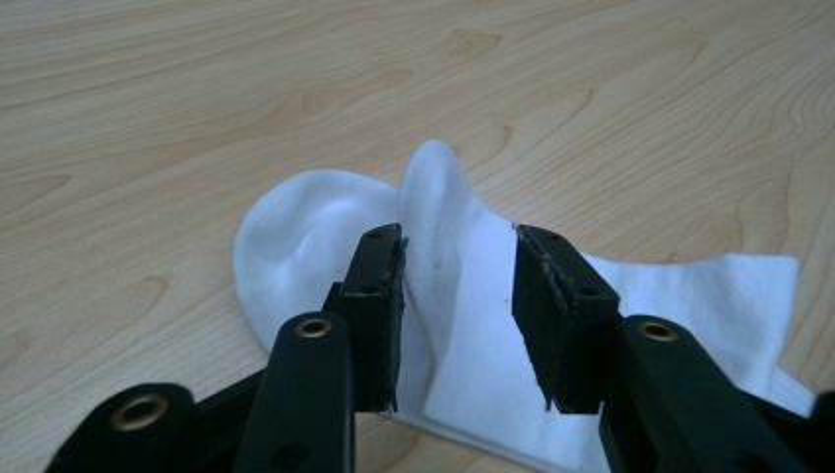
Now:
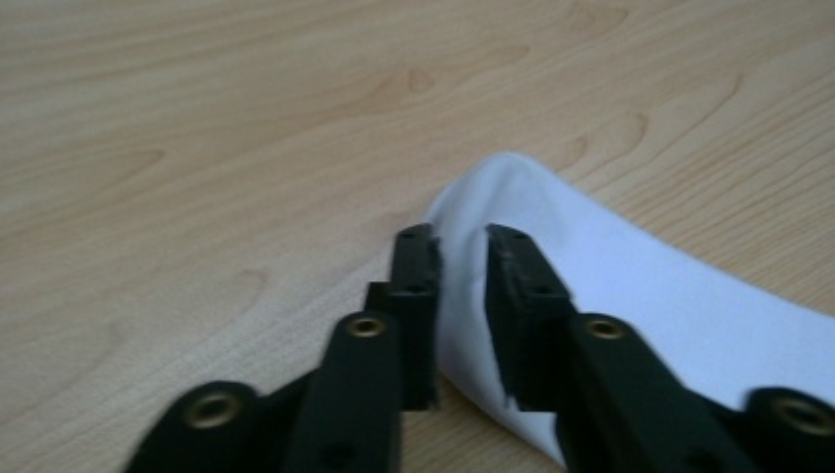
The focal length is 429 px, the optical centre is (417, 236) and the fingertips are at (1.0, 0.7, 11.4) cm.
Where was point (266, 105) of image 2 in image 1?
[169, 130]
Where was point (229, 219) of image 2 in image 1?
[132, 233]
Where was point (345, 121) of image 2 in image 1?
[243, 142]
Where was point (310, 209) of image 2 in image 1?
[208, 221]
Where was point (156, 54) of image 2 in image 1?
[62, 87]
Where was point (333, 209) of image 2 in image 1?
[231, 220]
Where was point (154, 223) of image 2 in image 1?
[60, 241]
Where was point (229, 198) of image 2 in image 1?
[133, 214]
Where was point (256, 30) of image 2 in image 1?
[161, 62]
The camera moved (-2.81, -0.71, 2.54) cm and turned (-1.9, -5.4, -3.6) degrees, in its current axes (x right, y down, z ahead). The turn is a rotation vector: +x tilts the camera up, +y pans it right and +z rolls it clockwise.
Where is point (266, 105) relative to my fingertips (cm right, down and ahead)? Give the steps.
Same point in image 1: (169, 130)
Lens distortion: small
With the camera's turn undone = (169, 130) rotated by (1.9, 5.4, 3.6) degrees = (225, 107)
Parallax in x = 225 − 266 = -41 px
Pixels from centre = 225 − 417 = -192 px
Depth = (focal length × move right − pixels from centre × move ahead) / parallax = (429 × (-2.81) − (-192) × 2.54) / (-41) = (-1205.49 − (-487.68)) / (-41) = -717.81 / (-41) = 17.5 cm
Right of the camera = (x − centre x) × depth / focal length = (266 − 417) × 17.5 / 429 = -6.2 cm
Down from the camera = (y − centre y) × depth / focal length = (105 − 236) × 17.5 / 429 = -5.3 cm
From the fingertips = (right, down, depth) − fingertips = (-6.2, -5.3, 17.5) − (1.0, 0.7, 11.4) = (-7.2, -6.0, 6.1) cm
Would the fingertips close on that exact spot? no
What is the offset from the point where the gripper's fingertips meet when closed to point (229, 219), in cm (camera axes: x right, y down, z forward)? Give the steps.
Same point in image 1: (132, 233)
Lens distortion: small
With the camera's turn undone = (132, 233) rotated by (1.9, 5.4, 3.6) degrees = (188, 204)
Parallax in x = 188 − 229 = -41 px
Pixels from centre = 188 − 417 = -229 px
Depth = (focal length × move right − pixels from centre × move ahead) / parallax = (429 × (-2.81) − (-229) × 2.54) / (-41) = (-1205.49 − (-581.66)) / (-41) = -623.83 / (-41) = 15.2 cm
Right of the camera = (x − centre x) × depth / focal length = (229 − 417) × 15.2 / 429 = -6.7 cm
Down from the camera = (y − centre y) × depth / focal length = (219 − 236) × 15.2 / 429 = -0.6 cm
From the fingertips = (right, down, depth) − fingertips = (-6.7, -0.6, 15.2) − (1.0, 0.7, 11.4) = (-7.7, -1.3, 3.8) cm
Would the fingertips close on that exact spot? no
